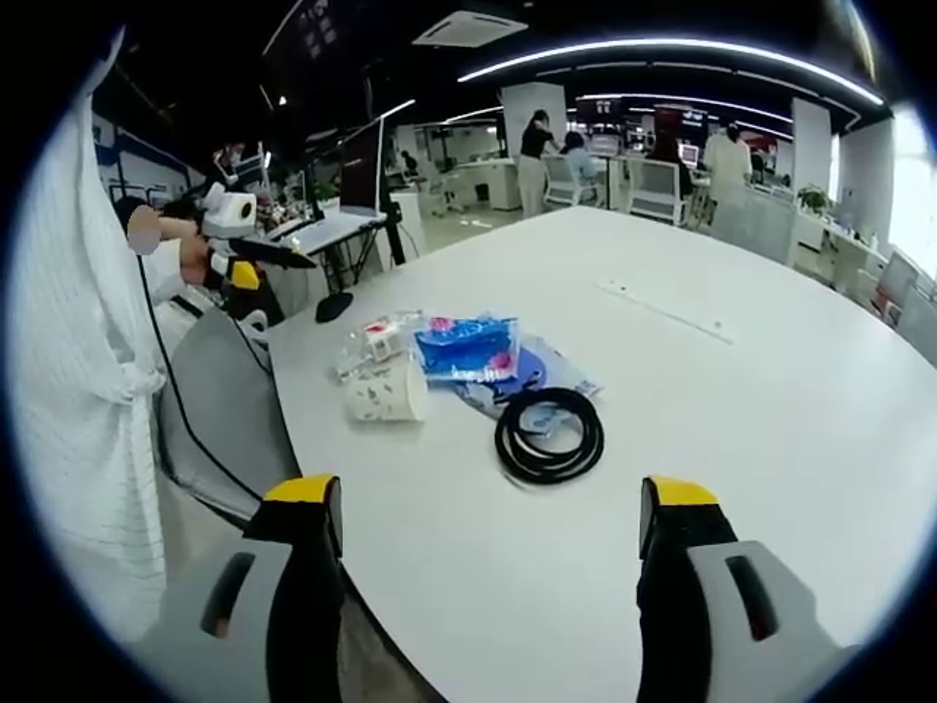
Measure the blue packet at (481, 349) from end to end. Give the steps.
Actual size ≈ 13.1 cm
Opposite edges: (417, 349), (519, 349)
Size in pixels = 519 − 417 = 102 px
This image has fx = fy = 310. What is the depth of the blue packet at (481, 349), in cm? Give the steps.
Depth = focal length × actual size ÷ size in pixels = 310 × 13.1 ÷ 102 = 39.8 cm
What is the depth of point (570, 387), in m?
0.345
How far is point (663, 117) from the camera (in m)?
2.168
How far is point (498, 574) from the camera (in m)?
0.199
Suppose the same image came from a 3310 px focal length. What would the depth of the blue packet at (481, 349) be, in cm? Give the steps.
Depth = focal length × actual size ÷ size in pixels = 3310 × 13.1 ÷ 102 = 425.1 cm
